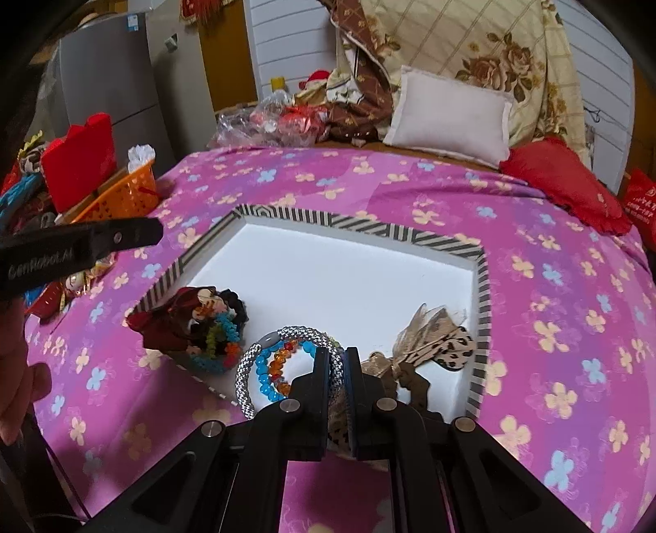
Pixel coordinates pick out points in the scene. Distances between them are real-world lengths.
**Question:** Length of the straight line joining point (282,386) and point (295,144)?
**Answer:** Around 76.0 cm, point to point.

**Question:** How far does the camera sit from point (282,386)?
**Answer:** I'd estimate 18.3 cm.

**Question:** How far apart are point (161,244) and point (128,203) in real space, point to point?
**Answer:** The distance is about 22.9 cm.

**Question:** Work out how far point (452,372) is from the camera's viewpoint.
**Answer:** Roughly 18.3 cm from the viewpoint.

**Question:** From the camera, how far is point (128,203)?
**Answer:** Estimated at 41.9 cm.

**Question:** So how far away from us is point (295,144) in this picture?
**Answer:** Looks like 71.0 cm.

